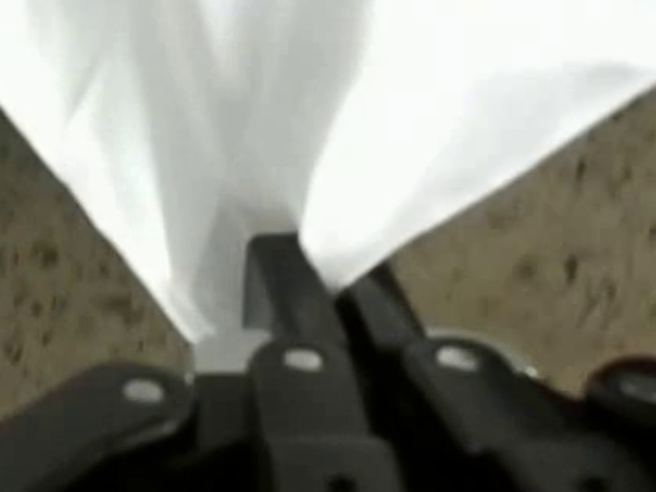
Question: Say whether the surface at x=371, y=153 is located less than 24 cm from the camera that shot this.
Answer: yes

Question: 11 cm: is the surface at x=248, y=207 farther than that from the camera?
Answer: yes

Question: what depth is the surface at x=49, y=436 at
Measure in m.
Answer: 0.11 m

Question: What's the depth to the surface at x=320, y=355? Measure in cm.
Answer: 13 cm

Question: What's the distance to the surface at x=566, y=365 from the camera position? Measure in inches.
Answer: 10 in

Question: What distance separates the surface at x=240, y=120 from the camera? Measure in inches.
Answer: 7 in

